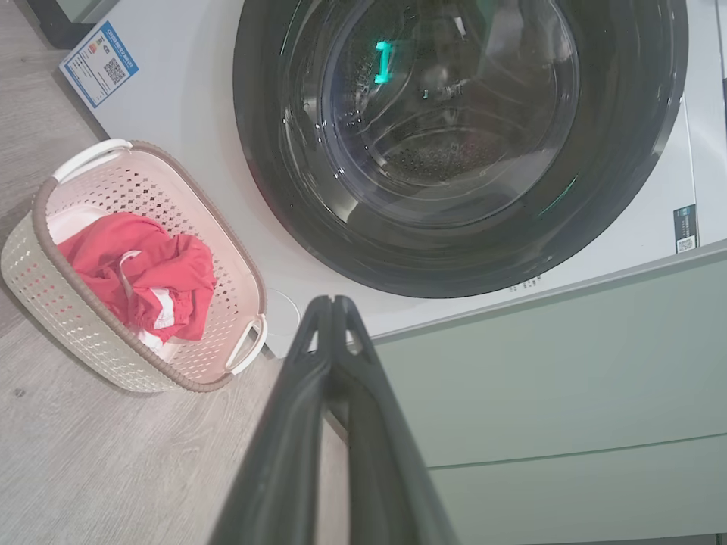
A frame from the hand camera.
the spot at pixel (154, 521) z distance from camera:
18.2 inches
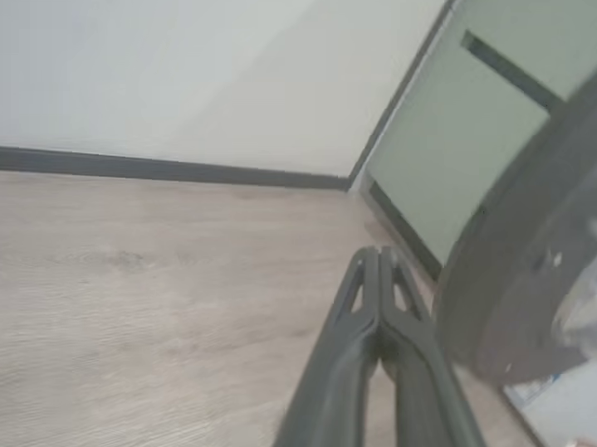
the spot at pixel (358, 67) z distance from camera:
36.0 inches
